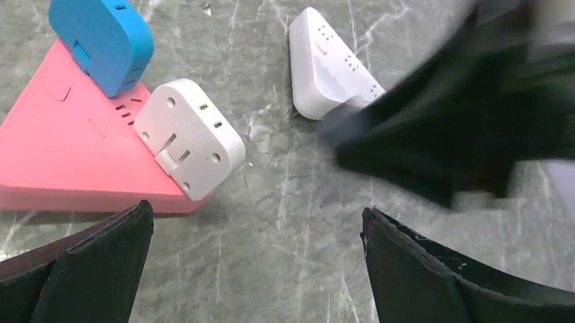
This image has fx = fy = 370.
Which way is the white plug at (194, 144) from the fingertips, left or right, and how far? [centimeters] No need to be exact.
4 cm left.
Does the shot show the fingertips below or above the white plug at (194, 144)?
Below.
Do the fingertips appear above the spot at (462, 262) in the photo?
Yes.
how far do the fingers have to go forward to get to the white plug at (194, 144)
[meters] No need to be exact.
0.06 m.
